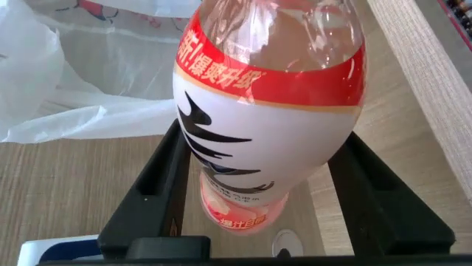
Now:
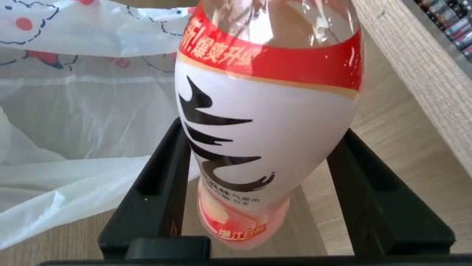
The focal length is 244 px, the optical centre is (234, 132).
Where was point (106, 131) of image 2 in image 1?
[136, 78]
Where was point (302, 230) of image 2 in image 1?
[297, 197]
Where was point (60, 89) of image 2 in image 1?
[102, 36]
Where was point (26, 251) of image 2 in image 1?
[69, 159]
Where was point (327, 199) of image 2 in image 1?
[323, 171]
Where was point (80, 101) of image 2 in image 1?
[117, 50]
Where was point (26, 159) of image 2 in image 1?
[75, 86]
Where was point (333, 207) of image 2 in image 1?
[328, 178]
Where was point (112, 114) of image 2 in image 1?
[142, 65]
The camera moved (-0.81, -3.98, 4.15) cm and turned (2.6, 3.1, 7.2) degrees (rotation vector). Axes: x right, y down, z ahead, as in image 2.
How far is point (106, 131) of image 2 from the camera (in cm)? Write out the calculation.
Match in image 1: (136, 78)
Lens distortion: small
With the camera's turn undone = (136, 78) rotated by (-2.6, -3.1, -7.2) degrees = (116, 102)
Disparity in y = 102 - 131 = -29 px
Pixels from centre = 102 - 132 = -30 px
Depth = (focal length * move down - pixels from centre * move ahead) / disparity = (244 * (-3.98) - (-30) * 4.15) / (-29) = (-971.12 - (-124.5)) / (-29) = -846.62 / (-29) = 29.2 cm
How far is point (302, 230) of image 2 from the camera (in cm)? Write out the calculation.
Match in image 1: (297, 197)
Lens distortion: small
With the camera's turn undone = (297, 197) rotated by (-2.6, -3.1, -7.2) degrees = (292, 200)
Disparity in y = 200 - 230 = -30 px
Pixels from centre = 200 - 132 = 68 px
Depth = (focal length * move down - pixels from centre * move ahead) / disparity = (244 * (-3.98) - 68 * 4.15) / (-30) = (-971.12 - 282.2) / (-30) = -1253.32 / (-30) = 41.8 cm
